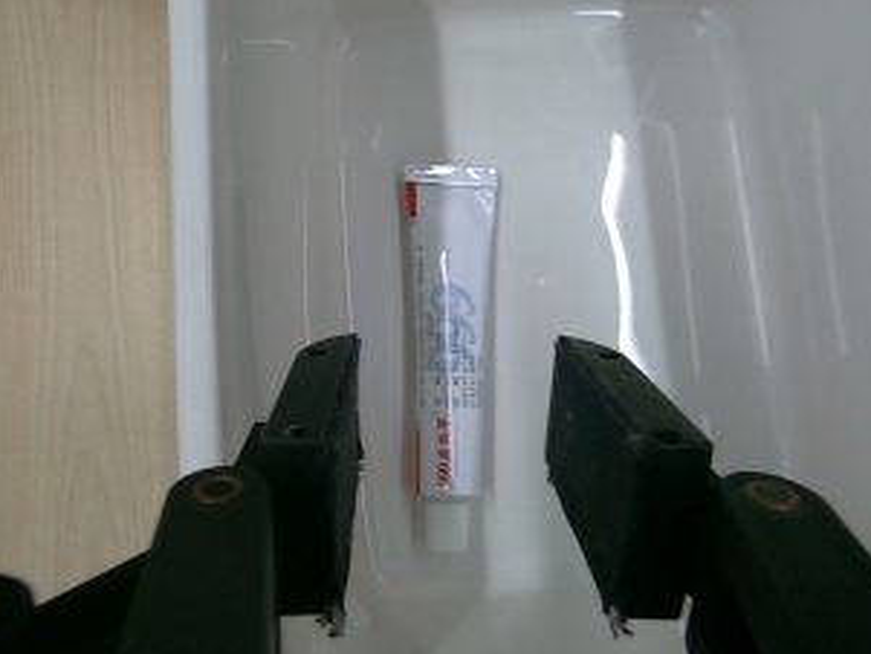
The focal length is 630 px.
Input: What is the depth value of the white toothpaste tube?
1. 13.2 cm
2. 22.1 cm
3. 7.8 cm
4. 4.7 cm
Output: 2.
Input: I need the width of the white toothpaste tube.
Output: 2.4 cm
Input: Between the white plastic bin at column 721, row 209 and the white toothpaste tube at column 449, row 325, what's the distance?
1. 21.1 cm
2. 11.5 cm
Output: 2.
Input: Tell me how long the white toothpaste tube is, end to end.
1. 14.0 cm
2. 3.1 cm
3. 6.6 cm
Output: 1.
